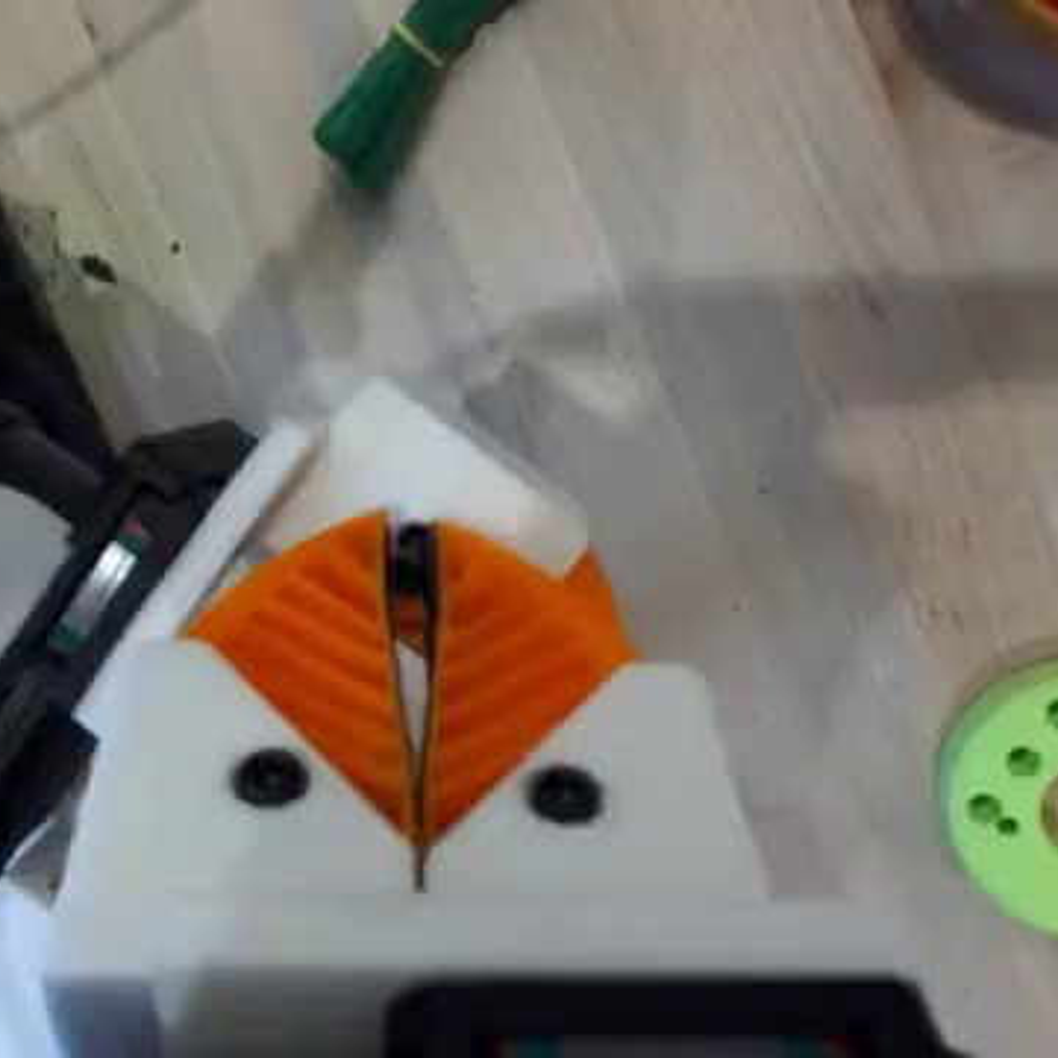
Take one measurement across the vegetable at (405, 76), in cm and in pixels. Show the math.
Actual size ≈ 2.4 cm
Edges: (372, 54), (433, 95)
Size in pixels = √((433 − 372)² + (95 − 54)²) = 73 px
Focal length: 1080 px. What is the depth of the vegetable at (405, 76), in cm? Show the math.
Distance from the camera = focal length × actual size / size in pixels = 1080 × 2.4 / 73 = 35.5 cm
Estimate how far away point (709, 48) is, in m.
0.337
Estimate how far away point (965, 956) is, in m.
0.367
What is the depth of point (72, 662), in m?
0.199
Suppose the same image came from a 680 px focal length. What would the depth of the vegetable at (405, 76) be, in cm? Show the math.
Distance from the camera = focal length × actual size / size in pixels = 680 × 2.4 / 73 = 22.4 cm
